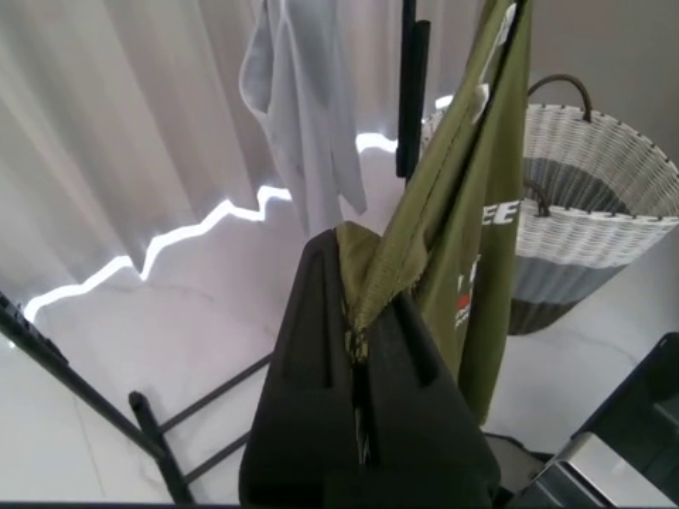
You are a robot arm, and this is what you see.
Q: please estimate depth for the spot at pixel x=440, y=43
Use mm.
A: 1674 mm
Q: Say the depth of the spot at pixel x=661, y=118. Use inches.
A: 56.5 in
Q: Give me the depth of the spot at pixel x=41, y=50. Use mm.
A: 967 mm
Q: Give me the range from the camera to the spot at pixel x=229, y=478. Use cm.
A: 99.2 cm
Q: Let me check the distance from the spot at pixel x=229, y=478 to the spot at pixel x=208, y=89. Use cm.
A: 100.1 cm
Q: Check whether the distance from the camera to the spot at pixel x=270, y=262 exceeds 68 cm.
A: yes
